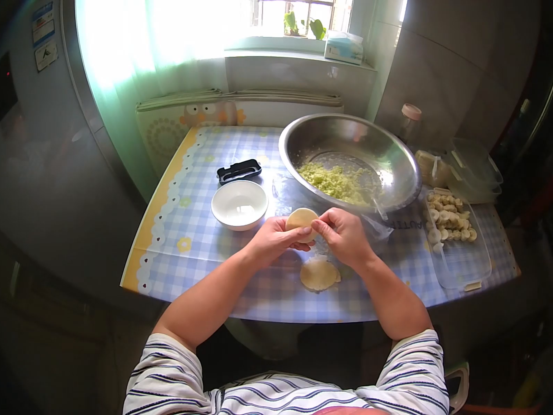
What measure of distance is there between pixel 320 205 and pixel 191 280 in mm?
316

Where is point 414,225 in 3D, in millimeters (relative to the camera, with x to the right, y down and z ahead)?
(350, 48, 457)

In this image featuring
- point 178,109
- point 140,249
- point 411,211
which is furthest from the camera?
point 178,109

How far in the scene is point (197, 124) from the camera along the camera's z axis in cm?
66.0

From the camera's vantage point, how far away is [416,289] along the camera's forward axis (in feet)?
1.18

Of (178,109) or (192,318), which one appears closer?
(192,318)

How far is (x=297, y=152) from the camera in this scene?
55.4 cm

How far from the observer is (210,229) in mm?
440

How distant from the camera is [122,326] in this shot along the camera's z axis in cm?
70.7

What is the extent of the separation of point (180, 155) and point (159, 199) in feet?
0.56

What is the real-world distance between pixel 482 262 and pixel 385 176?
1.360ft

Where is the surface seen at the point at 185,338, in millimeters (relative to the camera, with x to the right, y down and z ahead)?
(-148, 209, 268)

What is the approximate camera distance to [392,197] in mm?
476

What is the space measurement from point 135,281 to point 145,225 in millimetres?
137

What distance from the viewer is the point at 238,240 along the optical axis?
428 mm

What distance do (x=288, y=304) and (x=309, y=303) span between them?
0.04 m

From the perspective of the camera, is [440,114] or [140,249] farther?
[440,114]

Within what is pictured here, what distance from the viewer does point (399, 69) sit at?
458mm

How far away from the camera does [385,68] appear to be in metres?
0.49

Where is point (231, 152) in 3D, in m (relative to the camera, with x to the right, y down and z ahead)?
(-0.130, -0.159, 0.593)

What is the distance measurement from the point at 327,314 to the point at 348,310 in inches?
1.65

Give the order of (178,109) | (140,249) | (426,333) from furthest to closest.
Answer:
(178,109) > (140,249) > (426,333)

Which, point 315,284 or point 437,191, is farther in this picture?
point 437,191
